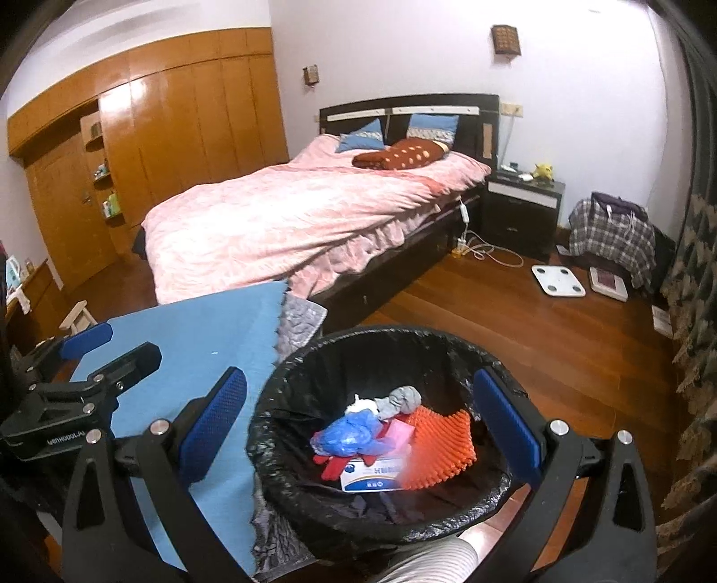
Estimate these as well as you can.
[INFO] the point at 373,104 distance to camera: 2.1 m
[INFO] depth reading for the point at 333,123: 2.5 m
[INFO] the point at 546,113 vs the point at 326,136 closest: the point at 546,113
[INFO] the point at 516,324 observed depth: 1.1 m
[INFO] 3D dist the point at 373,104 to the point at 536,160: 1.5 m
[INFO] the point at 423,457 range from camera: 0.3 m
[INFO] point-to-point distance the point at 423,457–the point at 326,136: 2.8 m
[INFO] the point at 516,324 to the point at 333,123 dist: 2.6 m
